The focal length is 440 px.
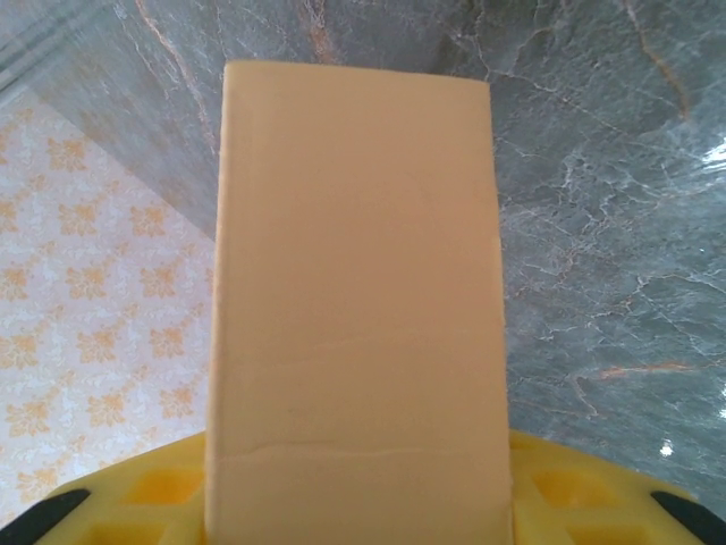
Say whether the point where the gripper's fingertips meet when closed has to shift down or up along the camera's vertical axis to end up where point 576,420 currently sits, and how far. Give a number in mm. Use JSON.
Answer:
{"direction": "down", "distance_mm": 61}

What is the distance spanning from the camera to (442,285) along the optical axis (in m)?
0.066

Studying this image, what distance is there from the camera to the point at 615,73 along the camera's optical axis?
90 mm

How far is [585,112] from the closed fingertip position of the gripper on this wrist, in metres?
0.087

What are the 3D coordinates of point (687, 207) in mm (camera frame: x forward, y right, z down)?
(104, 76, -15)

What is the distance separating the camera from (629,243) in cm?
12.6

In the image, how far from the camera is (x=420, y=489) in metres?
0.061

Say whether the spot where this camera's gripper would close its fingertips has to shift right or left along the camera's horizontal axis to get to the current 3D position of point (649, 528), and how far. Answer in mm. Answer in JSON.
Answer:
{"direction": "right", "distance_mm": 34}

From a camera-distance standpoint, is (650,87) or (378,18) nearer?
(650,87)

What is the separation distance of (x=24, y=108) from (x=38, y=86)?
0.131m

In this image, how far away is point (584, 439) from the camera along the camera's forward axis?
30.1 cm

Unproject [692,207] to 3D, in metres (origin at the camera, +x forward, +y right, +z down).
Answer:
(0.104, 0.077, -0.015)

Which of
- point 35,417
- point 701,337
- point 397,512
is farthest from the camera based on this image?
point 35,417

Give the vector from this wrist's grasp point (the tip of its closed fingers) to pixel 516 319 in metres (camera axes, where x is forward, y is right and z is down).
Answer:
(0.121, 0.072, -0.011)

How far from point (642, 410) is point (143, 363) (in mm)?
656

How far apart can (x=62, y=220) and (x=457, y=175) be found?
2.373ft

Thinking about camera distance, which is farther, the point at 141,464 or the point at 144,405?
the point at 144,405

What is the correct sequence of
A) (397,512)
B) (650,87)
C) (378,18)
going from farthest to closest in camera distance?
(378,18), (650,87), (397,512)

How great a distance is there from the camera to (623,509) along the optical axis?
0.189 ft

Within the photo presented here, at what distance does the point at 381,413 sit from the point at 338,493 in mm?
12

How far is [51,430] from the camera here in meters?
0.613

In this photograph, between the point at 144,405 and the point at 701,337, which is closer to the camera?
the point at 701,337

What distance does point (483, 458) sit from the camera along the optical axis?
0.205 feet

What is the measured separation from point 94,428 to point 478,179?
2.424 ft

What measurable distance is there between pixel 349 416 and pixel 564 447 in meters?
0.039

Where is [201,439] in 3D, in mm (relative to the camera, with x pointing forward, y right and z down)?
(78, -29, 30)

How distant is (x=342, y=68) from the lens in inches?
2.73
